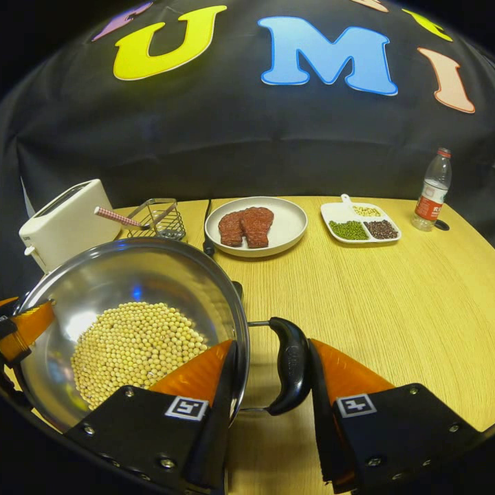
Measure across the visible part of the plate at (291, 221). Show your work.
Actual span ~ 20.8 cm
Edge pixels: (205, 227), (306, 227)
Span in pixels = 306 - 205 = 101 px
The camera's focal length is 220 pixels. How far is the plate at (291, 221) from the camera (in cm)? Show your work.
Depth = focal length * actual span / span in pixels = 220 * 20.8 / 101 = 45.3 cm
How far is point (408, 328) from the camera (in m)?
0.255
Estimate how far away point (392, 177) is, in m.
0.539
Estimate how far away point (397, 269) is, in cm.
35.1
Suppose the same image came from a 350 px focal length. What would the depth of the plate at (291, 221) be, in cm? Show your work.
Depth = focal length * actual span / span in pixels = 350 * 20.8 / 101 = 72.1 cm
